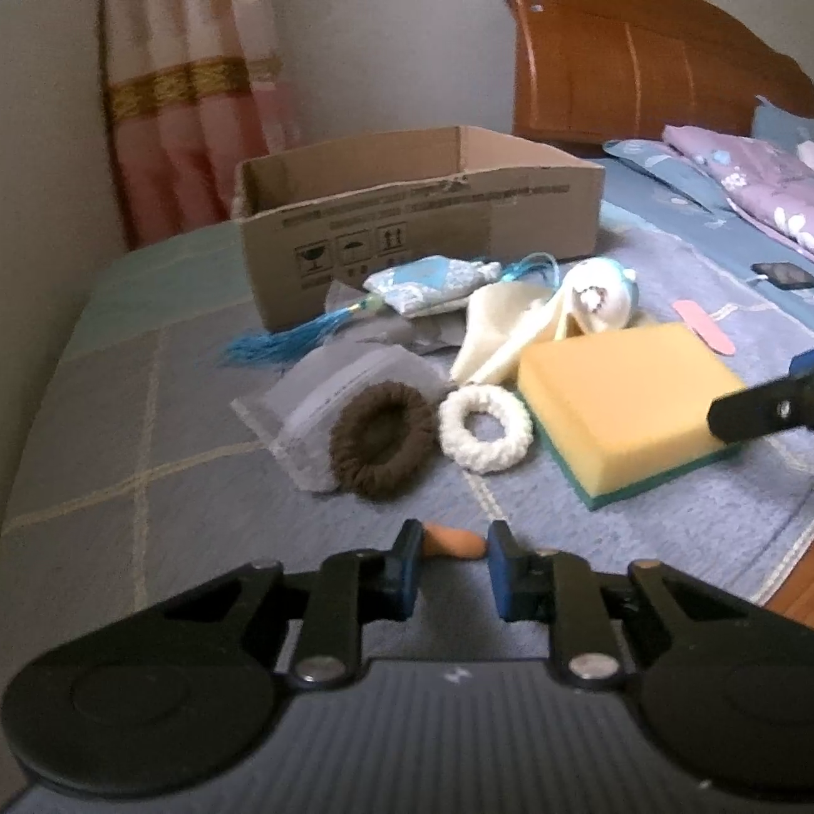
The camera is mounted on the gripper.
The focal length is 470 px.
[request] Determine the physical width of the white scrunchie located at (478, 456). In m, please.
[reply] 0.039
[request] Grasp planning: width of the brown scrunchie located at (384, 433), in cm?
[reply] 5.0
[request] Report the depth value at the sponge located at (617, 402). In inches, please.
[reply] 7.0
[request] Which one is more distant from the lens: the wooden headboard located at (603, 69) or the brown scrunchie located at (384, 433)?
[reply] wooden headboard
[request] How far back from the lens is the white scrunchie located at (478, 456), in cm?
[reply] 18.6
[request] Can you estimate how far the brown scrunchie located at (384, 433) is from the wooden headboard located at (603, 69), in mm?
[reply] 1313
